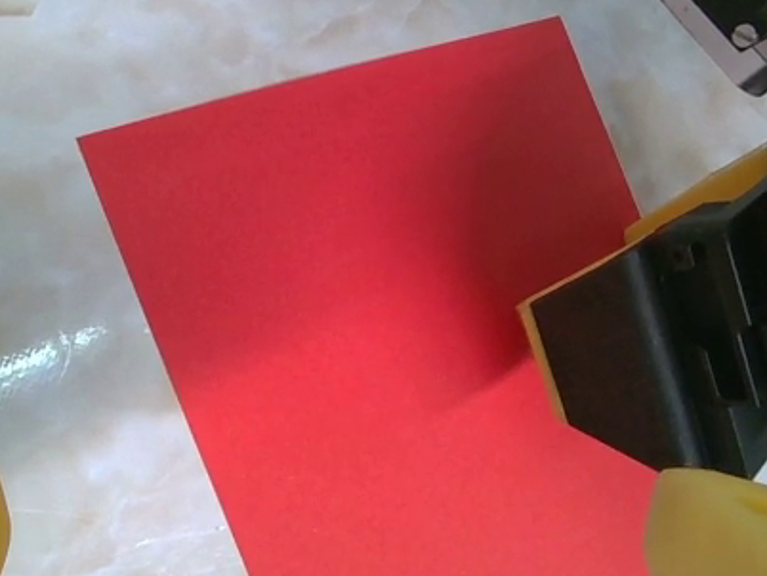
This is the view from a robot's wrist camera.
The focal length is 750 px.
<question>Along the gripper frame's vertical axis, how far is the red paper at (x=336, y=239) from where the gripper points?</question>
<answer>down 27 mm</answer>
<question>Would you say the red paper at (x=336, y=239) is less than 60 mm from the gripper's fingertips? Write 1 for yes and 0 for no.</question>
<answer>0</answer>
